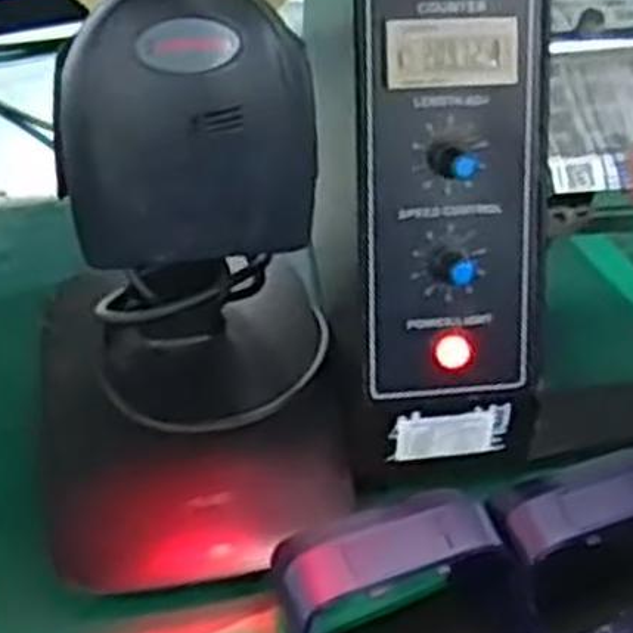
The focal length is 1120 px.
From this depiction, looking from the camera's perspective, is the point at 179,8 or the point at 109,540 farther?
the point at 109,540

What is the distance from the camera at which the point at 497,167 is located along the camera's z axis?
410mm

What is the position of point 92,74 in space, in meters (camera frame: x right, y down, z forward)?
(-0.058, -0.063, 0.288)

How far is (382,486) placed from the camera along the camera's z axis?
0.460 m

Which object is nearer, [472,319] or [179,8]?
[179,8]

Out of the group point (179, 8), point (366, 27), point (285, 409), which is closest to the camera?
point (179, 8)

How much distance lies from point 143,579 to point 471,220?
0.590 ft

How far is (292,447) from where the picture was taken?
0.472 m

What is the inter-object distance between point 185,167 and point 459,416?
0.193 meters

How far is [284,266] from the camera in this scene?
53.5 centimetres

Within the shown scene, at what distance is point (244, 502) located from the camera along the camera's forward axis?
450mm

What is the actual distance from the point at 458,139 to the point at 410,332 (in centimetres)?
7.6

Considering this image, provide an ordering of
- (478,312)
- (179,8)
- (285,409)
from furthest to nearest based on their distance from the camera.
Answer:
(285,409) > (478,312) > (179,8)

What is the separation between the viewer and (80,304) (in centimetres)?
50.7

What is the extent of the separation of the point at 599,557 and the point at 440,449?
0.271 feet

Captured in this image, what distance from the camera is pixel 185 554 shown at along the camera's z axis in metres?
0.432

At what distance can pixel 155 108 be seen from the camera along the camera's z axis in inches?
11.44

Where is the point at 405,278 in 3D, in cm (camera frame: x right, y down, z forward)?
(3.3, -1.5, 41.9)

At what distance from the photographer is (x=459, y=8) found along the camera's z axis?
0.385 meters

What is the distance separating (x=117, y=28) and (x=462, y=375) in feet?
0.687

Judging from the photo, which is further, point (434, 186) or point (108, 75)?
point (434, 186)

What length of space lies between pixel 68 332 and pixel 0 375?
33mm

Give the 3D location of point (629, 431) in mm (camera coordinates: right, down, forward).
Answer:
(147, 54, 524)
